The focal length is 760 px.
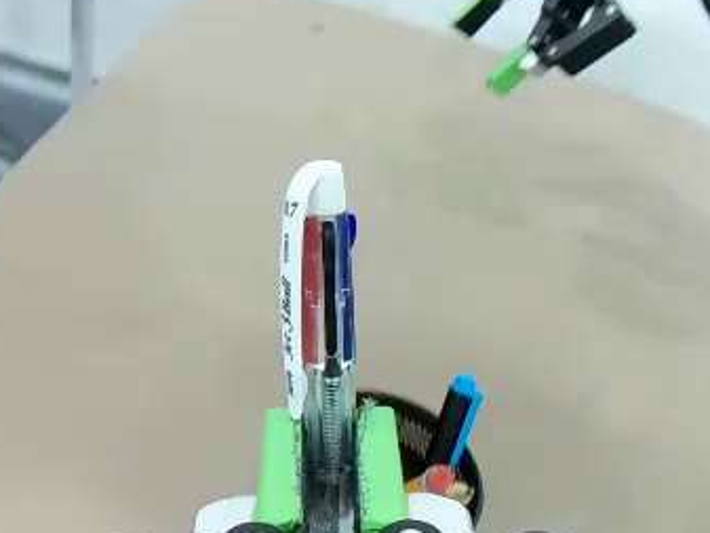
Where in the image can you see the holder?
[420, 462]

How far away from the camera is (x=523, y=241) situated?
1.837ft

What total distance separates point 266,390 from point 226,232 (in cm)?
12.9

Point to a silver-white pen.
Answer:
(317, 365)

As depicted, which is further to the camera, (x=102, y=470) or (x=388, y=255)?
(x=388, y=255)

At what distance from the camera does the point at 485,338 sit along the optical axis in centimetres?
48.2

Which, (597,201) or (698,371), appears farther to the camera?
(597,201)

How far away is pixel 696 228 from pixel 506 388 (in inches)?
11.61

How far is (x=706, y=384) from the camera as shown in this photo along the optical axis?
1.615ft

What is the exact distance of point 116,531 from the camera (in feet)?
1.108

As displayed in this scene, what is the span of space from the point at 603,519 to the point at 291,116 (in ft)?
1.284

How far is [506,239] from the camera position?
55.9cm

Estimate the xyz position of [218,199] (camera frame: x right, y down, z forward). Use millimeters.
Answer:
(-95, -47, 522)

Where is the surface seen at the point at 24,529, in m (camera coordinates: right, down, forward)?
(-0.156, 0.127, 0.325)

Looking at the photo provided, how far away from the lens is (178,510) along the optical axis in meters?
0.354

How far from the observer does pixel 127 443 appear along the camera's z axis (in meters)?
0.374

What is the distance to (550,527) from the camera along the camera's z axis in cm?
38.8

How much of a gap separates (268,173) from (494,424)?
0.811ft

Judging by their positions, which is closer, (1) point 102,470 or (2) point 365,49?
(1) point 102,470
